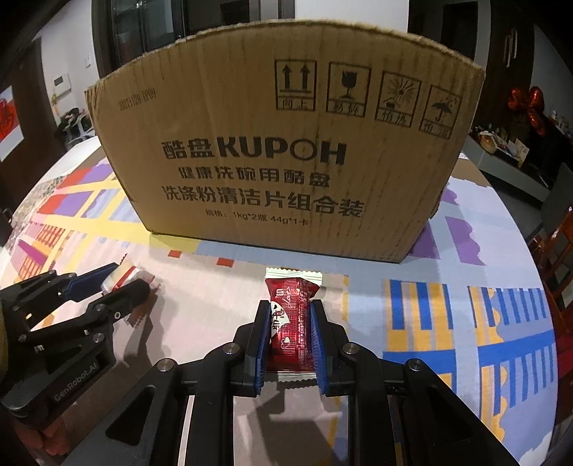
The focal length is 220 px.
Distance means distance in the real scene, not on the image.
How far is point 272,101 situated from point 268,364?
118 mm

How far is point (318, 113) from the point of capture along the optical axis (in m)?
0.081

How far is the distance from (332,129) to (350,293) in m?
0.106

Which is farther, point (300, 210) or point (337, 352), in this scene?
point (300, 210)

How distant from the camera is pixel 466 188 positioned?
9.11 inches

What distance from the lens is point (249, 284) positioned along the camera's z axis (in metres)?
0.153

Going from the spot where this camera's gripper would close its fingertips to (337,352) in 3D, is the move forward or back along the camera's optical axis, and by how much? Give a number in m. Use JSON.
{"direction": "back", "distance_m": 0.057}

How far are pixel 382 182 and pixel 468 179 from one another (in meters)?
0.284

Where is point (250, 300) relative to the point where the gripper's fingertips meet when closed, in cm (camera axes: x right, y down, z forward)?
(-2.8, 0.0, 1.6)

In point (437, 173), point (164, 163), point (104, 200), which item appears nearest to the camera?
point (437, 173)

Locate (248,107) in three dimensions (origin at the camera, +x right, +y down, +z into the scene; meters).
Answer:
(-0.018, -0.061, 0.082)

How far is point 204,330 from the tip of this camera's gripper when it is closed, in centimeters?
6.0

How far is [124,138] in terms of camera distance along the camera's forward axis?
0.321 feet

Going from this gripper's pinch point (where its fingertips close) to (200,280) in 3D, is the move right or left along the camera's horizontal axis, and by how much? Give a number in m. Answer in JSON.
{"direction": "left", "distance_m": 0.068}

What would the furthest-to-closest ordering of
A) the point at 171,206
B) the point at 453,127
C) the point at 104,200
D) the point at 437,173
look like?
the point at 104,200
the point at 171,206
the point at 437,173
the point at 453,127

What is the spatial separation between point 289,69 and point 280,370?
0.434ft

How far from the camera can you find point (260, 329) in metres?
0.086

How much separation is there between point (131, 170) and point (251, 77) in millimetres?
108

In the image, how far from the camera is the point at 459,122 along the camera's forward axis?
0.064 metres

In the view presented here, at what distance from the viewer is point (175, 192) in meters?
0.133

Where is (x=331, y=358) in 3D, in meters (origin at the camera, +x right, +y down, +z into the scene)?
(0.014, 0.038, 0.069)

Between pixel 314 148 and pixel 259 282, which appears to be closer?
pixel 314 148

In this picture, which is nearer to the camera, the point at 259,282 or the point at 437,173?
the point at 437,173

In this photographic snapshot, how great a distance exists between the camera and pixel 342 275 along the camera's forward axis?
156mm

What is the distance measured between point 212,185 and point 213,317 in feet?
0.280

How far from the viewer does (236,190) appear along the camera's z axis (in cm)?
12.5

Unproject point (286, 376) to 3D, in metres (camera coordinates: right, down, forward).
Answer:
(-0.001, 0.064, 0.097)
